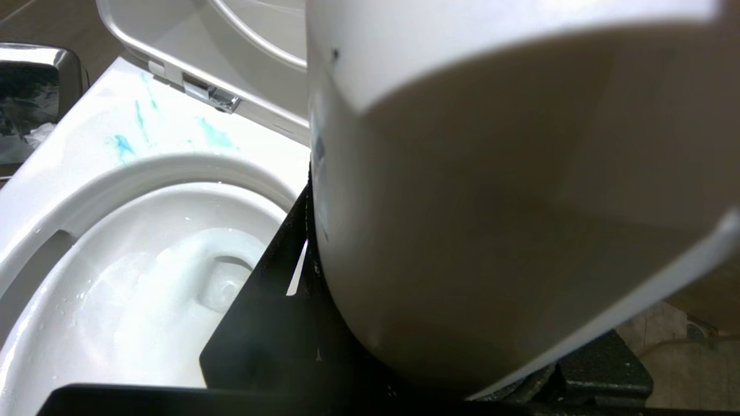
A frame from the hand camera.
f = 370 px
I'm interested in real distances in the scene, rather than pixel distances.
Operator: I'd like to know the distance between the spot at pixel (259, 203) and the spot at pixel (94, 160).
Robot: 17.4 cm
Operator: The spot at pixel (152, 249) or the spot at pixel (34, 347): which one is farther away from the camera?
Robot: the spot at pixel (152, 249)
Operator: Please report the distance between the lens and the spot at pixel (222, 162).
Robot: 42.0 cm
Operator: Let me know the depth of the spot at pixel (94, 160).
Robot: 37.0 cm
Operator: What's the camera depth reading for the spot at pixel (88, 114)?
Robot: 38.7 cm
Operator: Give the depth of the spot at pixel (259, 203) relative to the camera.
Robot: 46.6 cm
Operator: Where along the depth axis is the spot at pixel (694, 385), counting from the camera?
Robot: 88.1 cm
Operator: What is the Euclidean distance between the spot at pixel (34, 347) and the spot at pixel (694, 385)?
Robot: 125.8 cm
